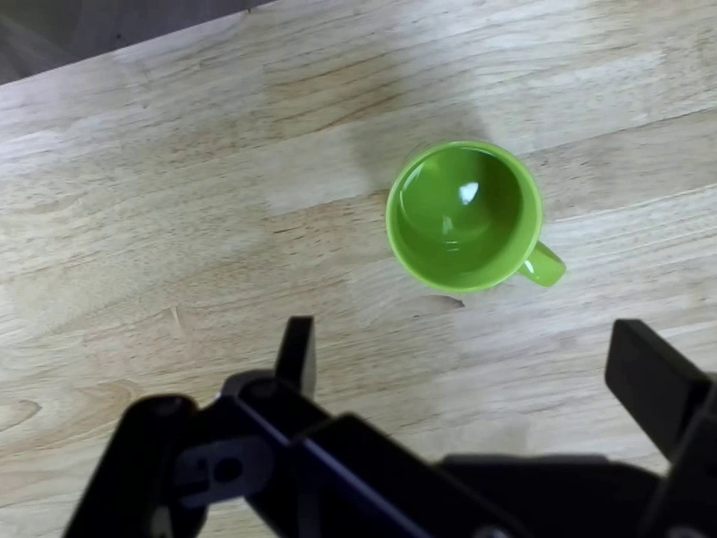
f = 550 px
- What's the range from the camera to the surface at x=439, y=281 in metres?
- roughly 0.32 metres
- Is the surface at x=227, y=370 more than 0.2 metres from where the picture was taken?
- yep
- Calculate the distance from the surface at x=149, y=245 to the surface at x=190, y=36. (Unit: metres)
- roughly 0.15 metres
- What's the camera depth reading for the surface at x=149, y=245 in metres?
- roughly 0.42 metres
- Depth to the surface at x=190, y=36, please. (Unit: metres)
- roughly 0.37 metres
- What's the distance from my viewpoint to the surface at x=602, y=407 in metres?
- roughly 0.43 metres
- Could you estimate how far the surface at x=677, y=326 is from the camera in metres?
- roughly 0.41 metres
